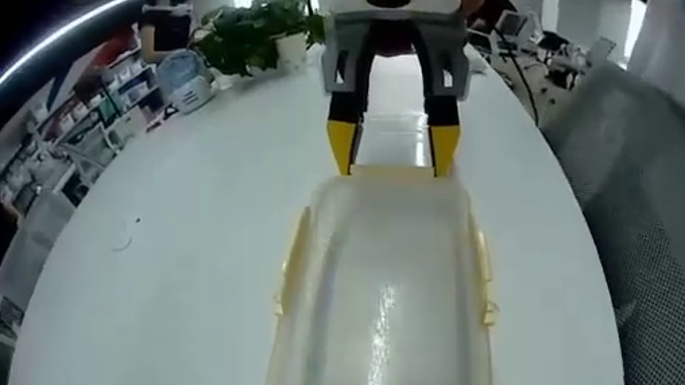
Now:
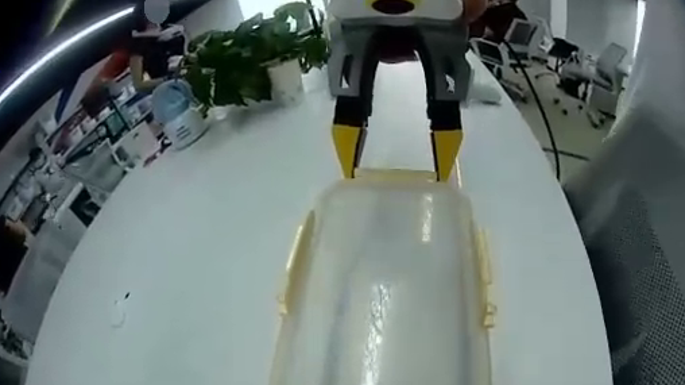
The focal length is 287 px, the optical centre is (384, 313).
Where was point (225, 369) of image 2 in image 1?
[242, 245]
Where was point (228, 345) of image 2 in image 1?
[246, 227]
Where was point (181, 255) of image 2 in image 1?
[197, 179]
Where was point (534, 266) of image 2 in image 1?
[516, 169]
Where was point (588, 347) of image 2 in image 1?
[570, 224]
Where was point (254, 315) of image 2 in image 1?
[272, 203]
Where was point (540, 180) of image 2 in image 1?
[518, 121]
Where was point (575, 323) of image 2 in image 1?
[555, 207]
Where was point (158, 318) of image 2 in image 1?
[171, 226]
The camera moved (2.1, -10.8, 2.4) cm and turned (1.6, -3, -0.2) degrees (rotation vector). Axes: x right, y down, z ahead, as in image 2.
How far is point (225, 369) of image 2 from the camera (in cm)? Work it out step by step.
Match in image 1: (242, 245)
Lens distortion: too large to triangulate
Depth ≈ 22.6 cm
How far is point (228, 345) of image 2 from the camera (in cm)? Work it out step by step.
Match in image 1: (246, 227)
Lens distortion: too large to triangulate
Depth ≈ 23.7 cm
